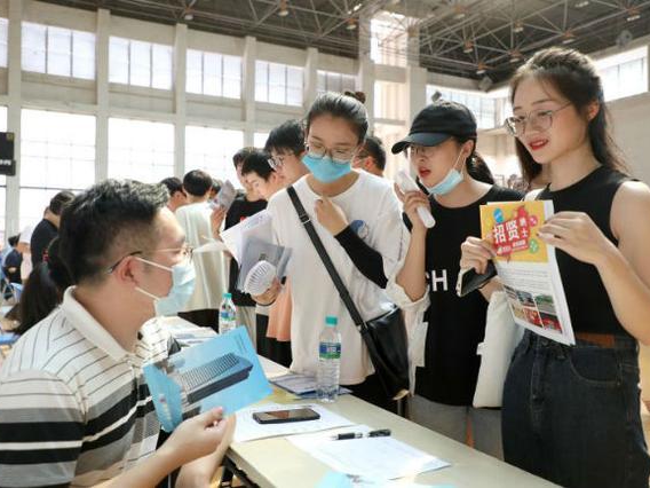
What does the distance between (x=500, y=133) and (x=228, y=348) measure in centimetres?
1693

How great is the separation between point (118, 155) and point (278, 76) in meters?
4.87

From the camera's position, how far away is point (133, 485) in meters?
1.06

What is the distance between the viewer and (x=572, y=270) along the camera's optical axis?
130 cm

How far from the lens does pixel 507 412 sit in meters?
1.40

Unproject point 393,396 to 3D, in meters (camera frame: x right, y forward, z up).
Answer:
(0.24, 1.92, -0.53)

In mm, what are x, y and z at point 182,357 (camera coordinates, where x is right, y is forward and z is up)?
(-323, 1245, -258)

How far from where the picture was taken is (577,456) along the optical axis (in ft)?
4.13

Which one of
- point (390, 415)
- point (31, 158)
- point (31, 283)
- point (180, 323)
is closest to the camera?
point (390, 415)

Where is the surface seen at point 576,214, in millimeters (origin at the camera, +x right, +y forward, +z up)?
(507, 1126, 59)

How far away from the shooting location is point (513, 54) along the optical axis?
15.7 metres

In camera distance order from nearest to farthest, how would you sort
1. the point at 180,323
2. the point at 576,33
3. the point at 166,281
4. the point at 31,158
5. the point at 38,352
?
1. the point at 38,352
2. the point at 166,281
3. the point at 180,323
4. the point at 31,158
5. the point at 576,33

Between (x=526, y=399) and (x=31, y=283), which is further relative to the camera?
(x=31, y=283)

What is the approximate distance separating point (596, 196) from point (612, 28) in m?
16.7

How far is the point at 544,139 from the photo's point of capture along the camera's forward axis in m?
1.35

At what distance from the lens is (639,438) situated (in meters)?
1.21

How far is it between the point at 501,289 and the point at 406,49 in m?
15.4

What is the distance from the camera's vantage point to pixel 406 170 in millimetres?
1872

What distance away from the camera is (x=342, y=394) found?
187 centimetres

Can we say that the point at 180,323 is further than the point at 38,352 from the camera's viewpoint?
Yes

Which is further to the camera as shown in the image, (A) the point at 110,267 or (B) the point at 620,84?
(B) the point at 620,84

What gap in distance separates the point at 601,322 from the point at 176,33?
46.7 feet

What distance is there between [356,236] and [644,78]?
15.9 m
